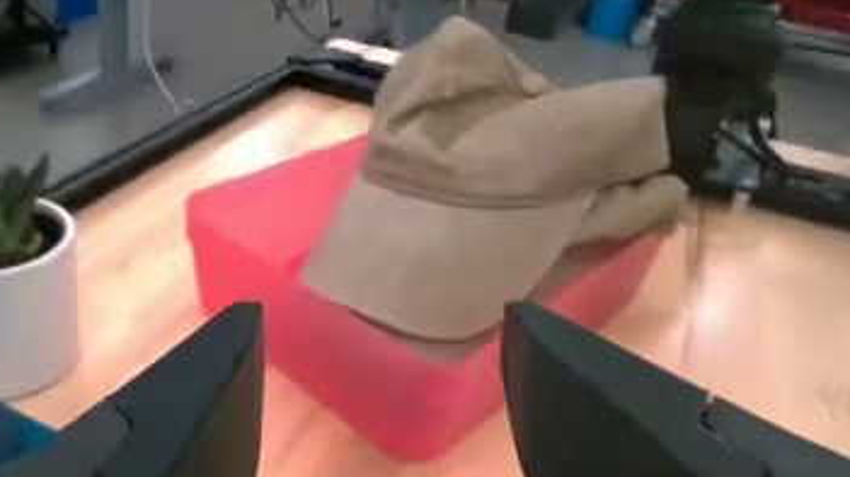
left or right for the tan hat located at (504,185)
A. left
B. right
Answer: B
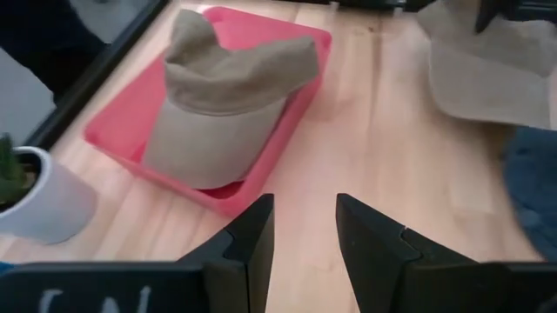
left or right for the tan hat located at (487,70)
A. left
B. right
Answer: B
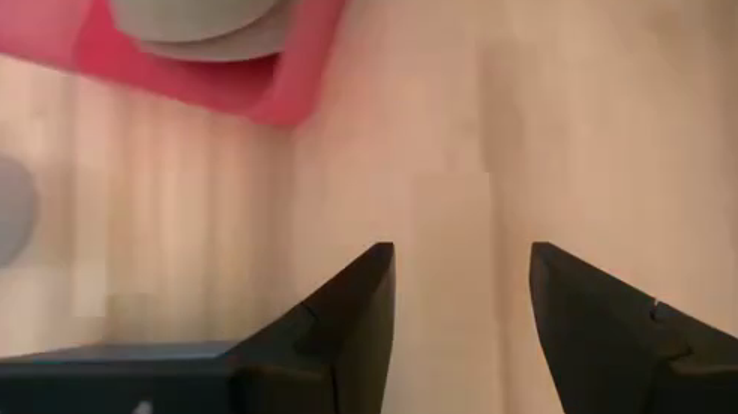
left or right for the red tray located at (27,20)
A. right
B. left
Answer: B
